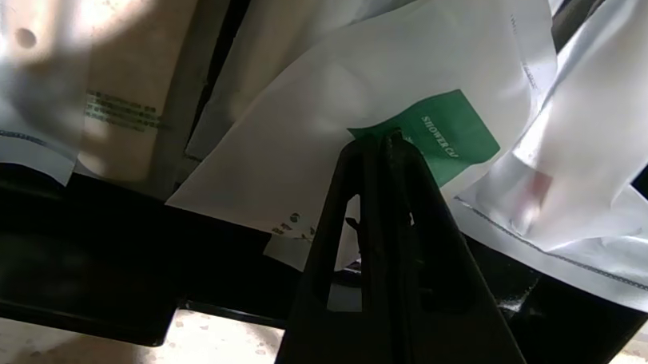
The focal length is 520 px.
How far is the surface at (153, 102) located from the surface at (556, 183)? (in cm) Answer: 11.0 cm
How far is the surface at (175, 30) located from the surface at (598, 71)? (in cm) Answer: 10.6 cm
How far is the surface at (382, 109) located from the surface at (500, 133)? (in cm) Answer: 3.0 cm
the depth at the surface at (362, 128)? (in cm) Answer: 12.6 cm
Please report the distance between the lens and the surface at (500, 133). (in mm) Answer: 125 mm
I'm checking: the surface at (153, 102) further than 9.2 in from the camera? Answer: nope
